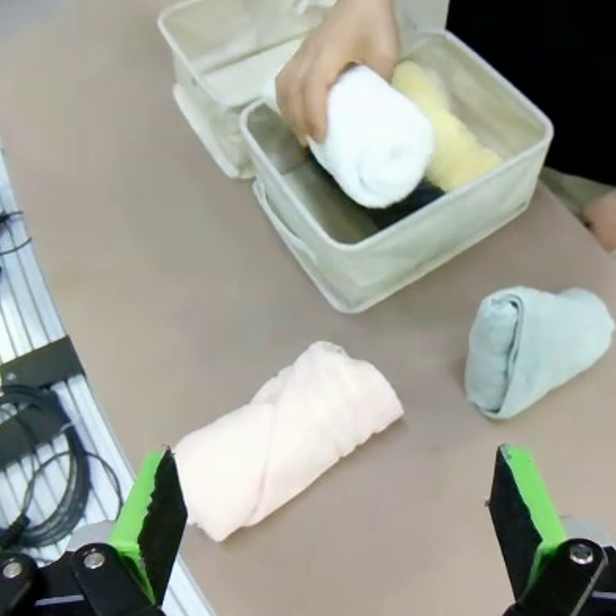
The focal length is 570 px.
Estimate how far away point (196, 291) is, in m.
0.646
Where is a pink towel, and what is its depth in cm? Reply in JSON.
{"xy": [242, 465], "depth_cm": 49.0}
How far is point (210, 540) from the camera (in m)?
0.532
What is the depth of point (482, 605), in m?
0.499
